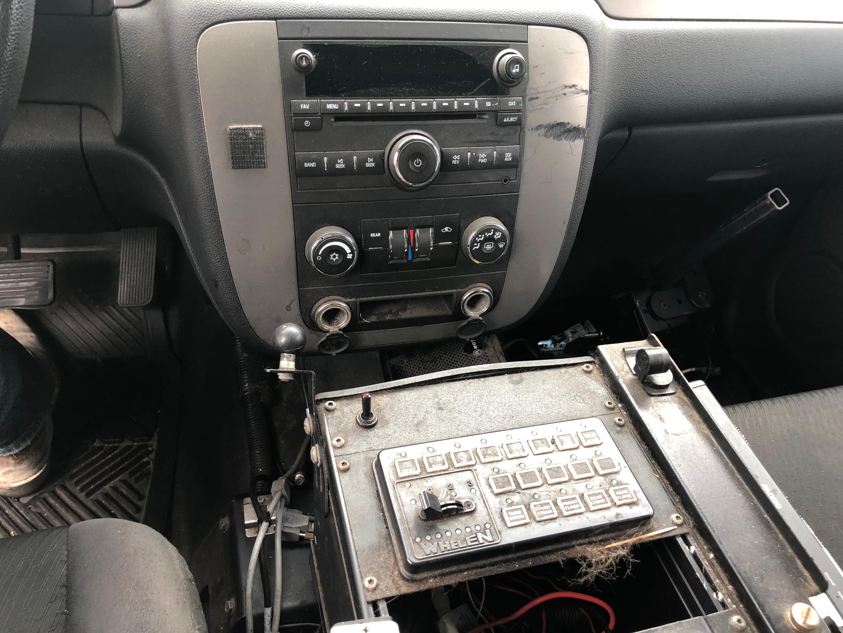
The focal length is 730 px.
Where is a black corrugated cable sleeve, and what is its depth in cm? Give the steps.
Location: (254, 418)
Edge pixels: (236, 337), (265, 494)
Size in pixels = √((265 − 236)² + (494 − 337)²) = 160 px
Physical size ≈ 16.8 cm
Depth = focal length × physical size / size in pixels = 730 × 16.8 / 160 = 76.7 cm
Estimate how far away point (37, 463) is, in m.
0.83
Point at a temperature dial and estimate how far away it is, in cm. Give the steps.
Location: (331, 251)
Edge pixels: (307, 241), (357, 260)
Size in pixels = √((357 − 307)² + (260 − 241)²) = 53 px
Physical size ≈ 4.3 cm
Depth = focal length × physical size / size in pixels = 730 × 4.3 / 53 = 59.2 cm
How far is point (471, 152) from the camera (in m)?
0.60
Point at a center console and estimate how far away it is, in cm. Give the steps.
Location: (393, 172)
Edge pixels: (214, 175), (578, 165)
Size in pixels = √((578 − 214)² + (175 − 165)²) = 364 px
Physical size ≈ 29.7 cm
Depth = focal length × physical size / size in pixels = 730 × 29.7 / 364 = 59.6 cm
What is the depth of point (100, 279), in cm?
92.6
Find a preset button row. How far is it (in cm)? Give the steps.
Location: (405, 105)
Edge pixels: (290, 107), (523, 104)
Size in pixels = √((523 − 290)² + (107 − 104)²) = 233 px
Physical size ≈ 18.1 cm
Depth = focal length × physical size / size in pixels = 730 × 18.1 / 233 = 56.7 cm
